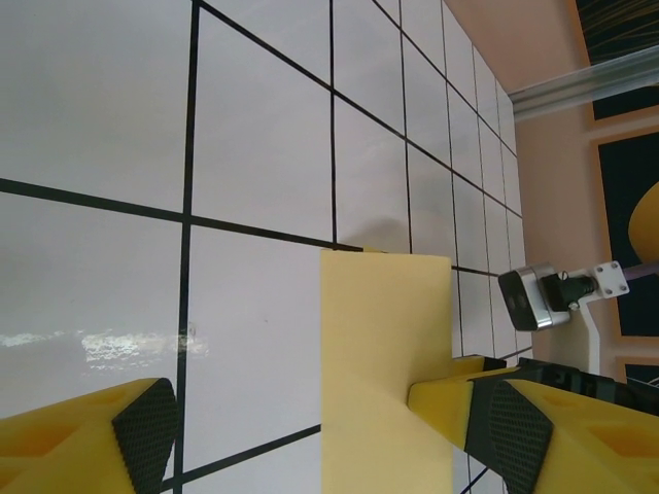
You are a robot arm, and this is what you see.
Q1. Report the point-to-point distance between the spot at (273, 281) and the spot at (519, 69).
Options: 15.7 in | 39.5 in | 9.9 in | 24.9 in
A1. 24.9 in

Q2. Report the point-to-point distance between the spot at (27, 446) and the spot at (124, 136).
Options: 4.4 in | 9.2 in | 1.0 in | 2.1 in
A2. 4.4 in

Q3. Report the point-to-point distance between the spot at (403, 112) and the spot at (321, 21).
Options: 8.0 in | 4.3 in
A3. 4.3 in

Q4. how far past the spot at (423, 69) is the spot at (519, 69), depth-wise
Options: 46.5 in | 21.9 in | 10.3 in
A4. 10.3 in

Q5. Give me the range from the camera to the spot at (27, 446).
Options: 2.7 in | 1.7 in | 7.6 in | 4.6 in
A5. 2.7 in

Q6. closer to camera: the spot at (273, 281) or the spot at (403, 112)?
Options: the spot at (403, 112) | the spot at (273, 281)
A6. the spot at (273, 281)

